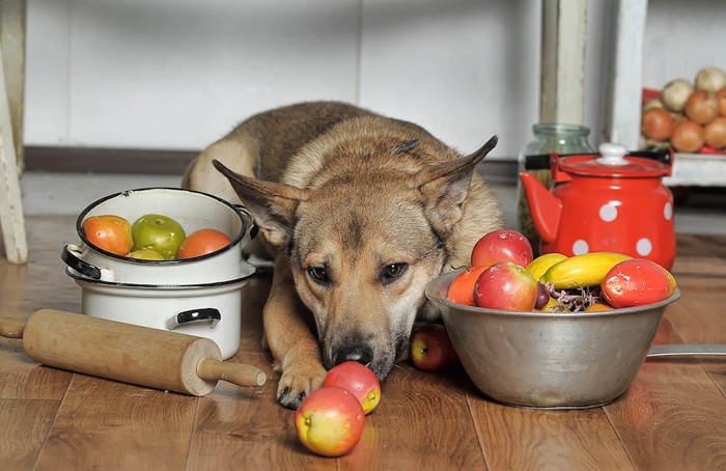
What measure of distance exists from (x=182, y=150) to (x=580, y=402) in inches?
162

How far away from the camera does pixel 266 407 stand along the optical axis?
2.76 meters

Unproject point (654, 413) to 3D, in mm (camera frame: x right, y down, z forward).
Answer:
(758, 462, 2744)

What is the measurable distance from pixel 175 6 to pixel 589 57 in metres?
2.42

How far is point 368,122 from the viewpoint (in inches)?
145

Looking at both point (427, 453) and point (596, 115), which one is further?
point (596, 115)

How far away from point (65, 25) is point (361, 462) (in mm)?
4469

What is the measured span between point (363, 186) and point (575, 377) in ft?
2.68

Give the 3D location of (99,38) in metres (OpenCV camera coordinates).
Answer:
(-1.54, -1.15, 6.18)

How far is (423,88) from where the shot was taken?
250 inches

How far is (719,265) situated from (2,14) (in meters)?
3.77

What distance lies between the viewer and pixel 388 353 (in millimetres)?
2793

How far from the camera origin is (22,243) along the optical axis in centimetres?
423

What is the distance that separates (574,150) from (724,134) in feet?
2.39

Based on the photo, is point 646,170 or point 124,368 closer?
point 124,368

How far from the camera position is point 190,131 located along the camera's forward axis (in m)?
6.36

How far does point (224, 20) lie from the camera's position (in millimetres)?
6195

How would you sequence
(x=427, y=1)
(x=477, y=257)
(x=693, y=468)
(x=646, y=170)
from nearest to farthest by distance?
(x=693, y=468) → (x=477, y=257) → (x=646, y=170) → (x=427, y=1)

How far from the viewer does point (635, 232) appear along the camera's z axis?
12.6 feet

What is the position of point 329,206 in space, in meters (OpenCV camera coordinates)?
(-0.09, -0.08, 2.95)

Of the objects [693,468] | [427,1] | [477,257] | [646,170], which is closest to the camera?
[693,468]

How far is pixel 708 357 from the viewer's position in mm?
3230
